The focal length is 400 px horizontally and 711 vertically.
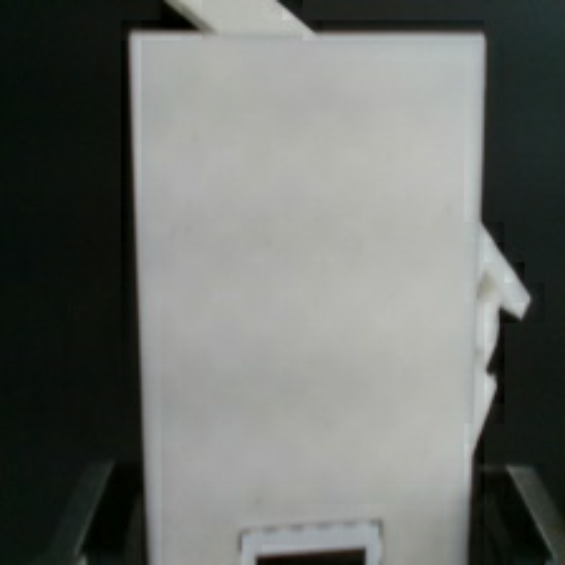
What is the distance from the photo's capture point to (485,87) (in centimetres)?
22.3

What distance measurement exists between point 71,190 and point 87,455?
0.300 ft

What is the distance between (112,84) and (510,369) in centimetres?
25.0

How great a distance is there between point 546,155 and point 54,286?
0.289 metres

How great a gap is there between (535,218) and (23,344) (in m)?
0.305

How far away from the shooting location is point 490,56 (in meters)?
0.222

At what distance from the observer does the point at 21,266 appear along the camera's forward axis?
0.788 feet

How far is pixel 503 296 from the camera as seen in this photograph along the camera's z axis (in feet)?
0.748

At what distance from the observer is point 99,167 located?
0.770ft

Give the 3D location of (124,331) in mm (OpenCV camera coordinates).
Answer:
(-98, 18, 241)

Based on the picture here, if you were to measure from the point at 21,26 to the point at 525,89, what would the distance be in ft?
0.944

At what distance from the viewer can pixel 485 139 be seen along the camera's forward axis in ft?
0.740

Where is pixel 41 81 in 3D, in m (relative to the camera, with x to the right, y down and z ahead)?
(-0.142, -0.064, 0.232)

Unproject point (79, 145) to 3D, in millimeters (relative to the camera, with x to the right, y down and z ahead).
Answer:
(-121, -44, 234)

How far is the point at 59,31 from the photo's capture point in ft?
0.755

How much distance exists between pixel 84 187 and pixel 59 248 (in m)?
0.026

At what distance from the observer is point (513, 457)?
23.7 centimetres

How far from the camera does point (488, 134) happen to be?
0.225 metres
